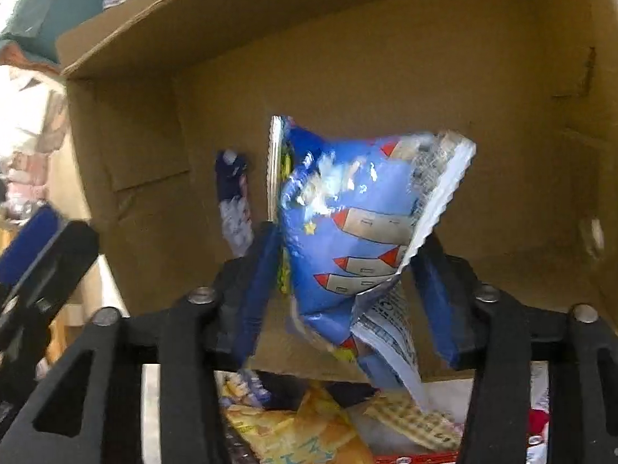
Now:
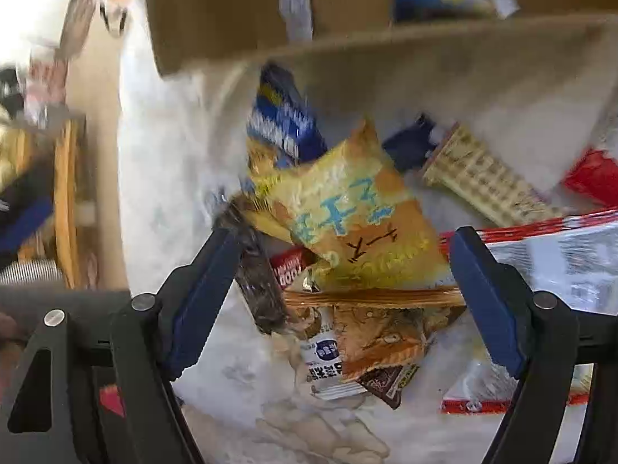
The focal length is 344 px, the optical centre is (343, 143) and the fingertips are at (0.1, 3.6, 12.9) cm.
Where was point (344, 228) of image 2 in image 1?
out of view
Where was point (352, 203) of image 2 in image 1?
[302, 457]
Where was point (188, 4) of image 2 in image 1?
[146, 257]
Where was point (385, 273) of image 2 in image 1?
out of view
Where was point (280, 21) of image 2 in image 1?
[231, 252]
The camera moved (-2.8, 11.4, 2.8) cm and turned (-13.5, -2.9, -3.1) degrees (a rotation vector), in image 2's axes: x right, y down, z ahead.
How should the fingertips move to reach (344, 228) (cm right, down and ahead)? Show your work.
Match in image 1: out of view, so can't triangulate
Depth by eye ~ 13.8 cm
Right of the camera = (x - centre x) * depth / focal length = (344 - 343) * 13.8 / 344 = 0.0 cm
Down from the camera = (y - centre y) * depth / focal length = (228 - 143) * 13.8 / 344 = 3.4 cm
Offset = (right, down, depth) - fingertips = (0.0, 3.4, 13.8) - (0.1, 3.6, 12.9) = (-0.1, -0.2, 0.9) cm
Would closing now pinch that exact spot? maybe
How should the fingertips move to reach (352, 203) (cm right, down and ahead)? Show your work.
Match in image 1: (302, 457)
Lens distortion: too large to triangulate
Depth by eye ~ 14.2 cm
Right of the camera = (x - centre x) * depth / focal length = (352 - 343) * 14.2 / 344 = 0.4 cm
Down from the camera = (y - centre y) * depth / focal length = (203 - 143) * 14.2 / 344 = 2.5 cm
Offset = (right, down, depth) - fingertips = (0.4, 2.5, 14.2) - (0.1, 3.6, 12.9) = (0.3, -1.1, 1.3) cm
Would closing now pinch that exact spot? no
